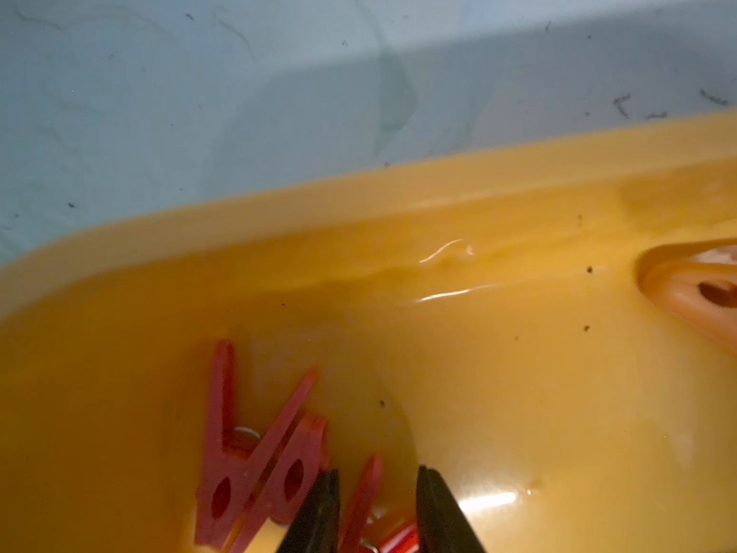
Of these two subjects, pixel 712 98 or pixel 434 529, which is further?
pixel 712 98

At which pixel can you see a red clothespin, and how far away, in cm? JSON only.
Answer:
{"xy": [365, 495], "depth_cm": 9.8}

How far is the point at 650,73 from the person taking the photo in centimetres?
10.3

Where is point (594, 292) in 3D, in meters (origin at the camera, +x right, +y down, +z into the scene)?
(0.073, 0.005, 0.100)

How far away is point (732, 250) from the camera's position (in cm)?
9.7

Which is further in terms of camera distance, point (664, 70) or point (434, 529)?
point (664, 70)

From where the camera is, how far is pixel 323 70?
10.5cm

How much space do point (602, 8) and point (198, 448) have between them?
0.603 feet

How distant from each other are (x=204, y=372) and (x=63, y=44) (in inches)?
4.19

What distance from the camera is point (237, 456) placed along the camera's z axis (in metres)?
0.094

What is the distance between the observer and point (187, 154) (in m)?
0.106

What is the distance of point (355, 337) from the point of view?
0.101m

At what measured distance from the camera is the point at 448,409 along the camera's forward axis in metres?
0.100

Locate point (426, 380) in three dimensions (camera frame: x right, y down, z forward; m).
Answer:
(0.019, 0.031, 0.100)

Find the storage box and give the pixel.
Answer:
(474, 201)

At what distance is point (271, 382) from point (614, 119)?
0.446 feet

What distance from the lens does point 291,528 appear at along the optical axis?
6.7 centimetres

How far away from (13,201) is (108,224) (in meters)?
0.031
